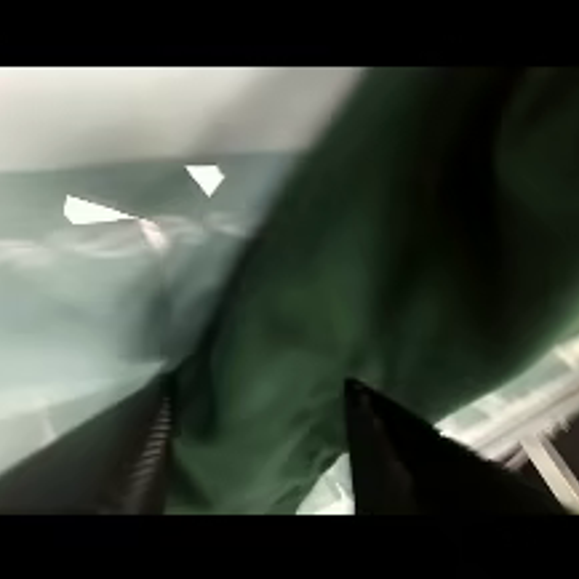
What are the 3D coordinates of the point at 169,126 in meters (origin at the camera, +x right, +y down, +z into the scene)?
(-0.024, -0.033, 0.128)

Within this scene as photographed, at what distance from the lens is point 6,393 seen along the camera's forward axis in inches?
5.94

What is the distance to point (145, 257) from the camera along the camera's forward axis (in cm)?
14.8

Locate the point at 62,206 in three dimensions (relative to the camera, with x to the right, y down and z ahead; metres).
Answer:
(-0.045, -0.016, 0.125)

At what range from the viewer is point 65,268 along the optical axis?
136 millimetres

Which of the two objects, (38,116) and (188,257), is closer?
(38,116)

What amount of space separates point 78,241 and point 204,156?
0.032 meters

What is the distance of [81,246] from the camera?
5.32 inches

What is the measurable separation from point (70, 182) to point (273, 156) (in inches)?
1.93

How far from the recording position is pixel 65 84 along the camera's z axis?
10.9 cm

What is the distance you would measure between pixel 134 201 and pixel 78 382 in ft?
0.184

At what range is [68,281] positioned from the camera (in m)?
0.139

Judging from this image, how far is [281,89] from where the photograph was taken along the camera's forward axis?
5.48 inches

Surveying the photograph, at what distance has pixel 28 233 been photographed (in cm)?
12.5

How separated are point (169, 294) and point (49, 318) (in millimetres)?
31

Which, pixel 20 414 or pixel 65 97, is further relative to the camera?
pixel 20 414

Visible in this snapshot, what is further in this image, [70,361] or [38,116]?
[70,361]

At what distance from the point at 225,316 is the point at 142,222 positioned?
49mm

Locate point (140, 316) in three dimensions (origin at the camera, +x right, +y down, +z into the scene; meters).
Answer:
(-0.038, 0.007, 0.161)

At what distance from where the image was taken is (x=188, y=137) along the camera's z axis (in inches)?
5.22

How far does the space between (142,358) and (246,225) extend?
47 mm
